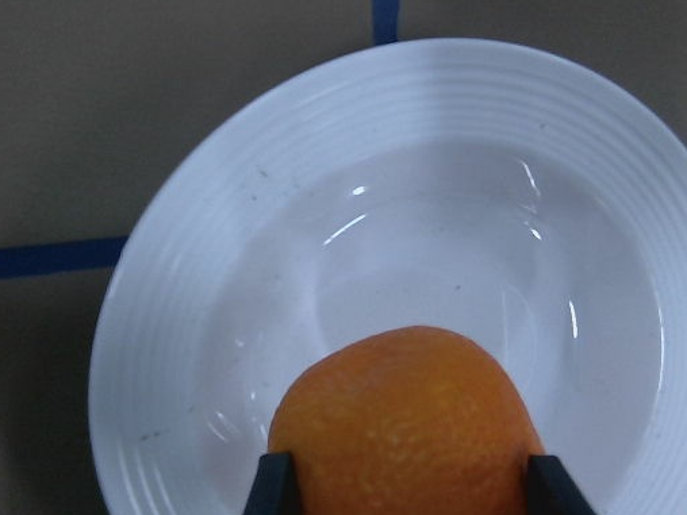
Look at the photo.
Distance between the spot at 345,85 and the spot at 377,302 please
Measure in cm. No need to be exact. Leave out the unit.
8
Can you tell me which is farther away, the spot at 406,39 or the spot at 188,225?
spot at 406,39
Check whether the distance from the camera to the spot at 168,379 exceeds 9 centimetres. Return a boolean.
True
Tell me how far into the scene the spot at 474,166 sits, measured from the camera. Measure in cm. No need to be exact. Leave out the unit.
20
